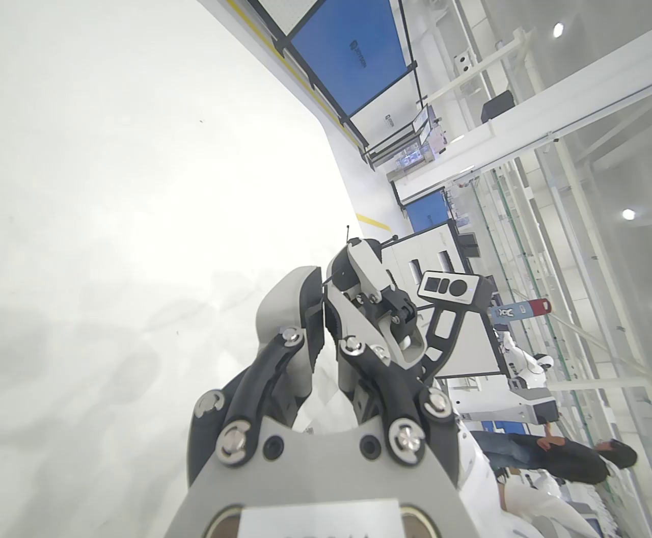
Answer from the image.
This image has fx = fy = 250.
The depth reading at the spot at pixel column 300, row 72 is 2.07 m.
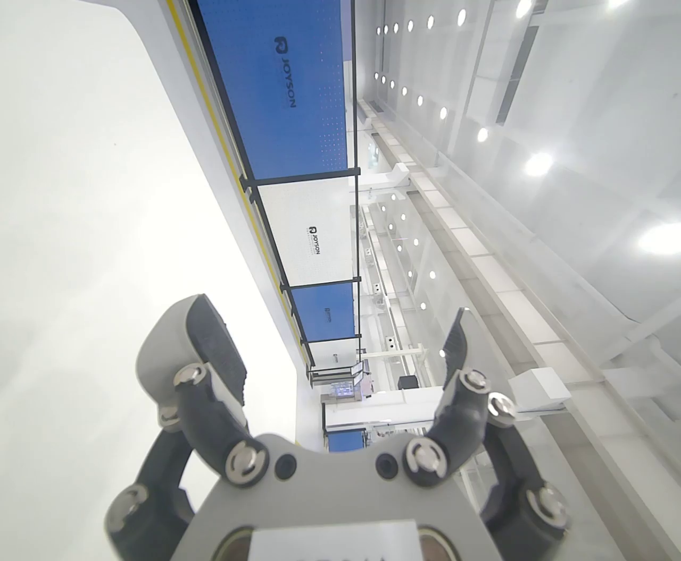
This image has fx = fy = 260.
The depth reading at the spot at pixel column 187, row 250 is 0.36 m.
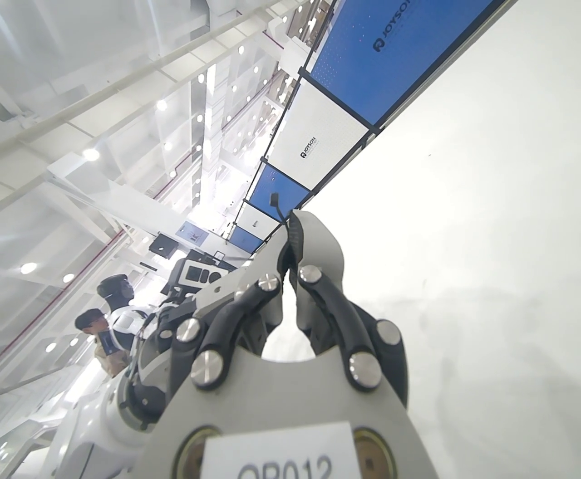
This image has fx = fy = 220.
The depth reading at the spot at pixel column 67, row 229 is 5.50 m.
